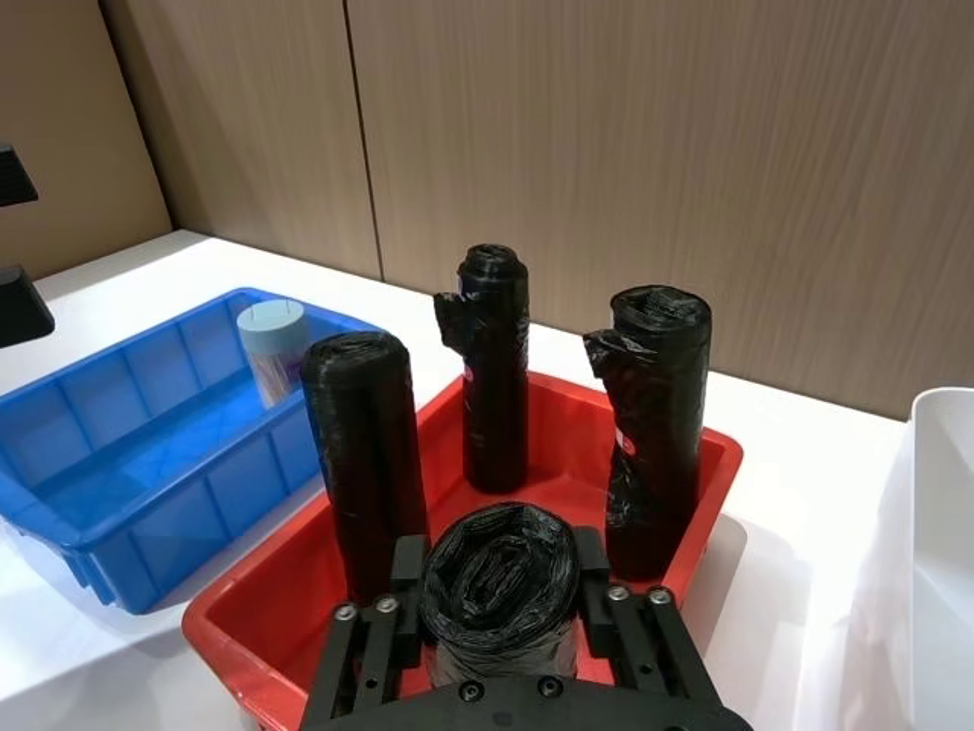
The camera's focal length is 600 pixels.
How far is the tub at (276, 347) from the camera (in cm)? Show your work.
Physical size ~ 4.7 cm
Edge pixels: (248, 360), (311, 339)
Size in pixels = sqrt((311 - 248)**2 + (360 - 339)**2) = 66 px
Depth = focal length * physical size / size in pixels = 600 * 4.7 / 66 = 42.7 cm
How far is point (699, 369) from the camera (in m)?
0.267
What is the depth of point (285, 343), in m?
0.435
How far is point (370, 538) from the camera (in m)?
0.277
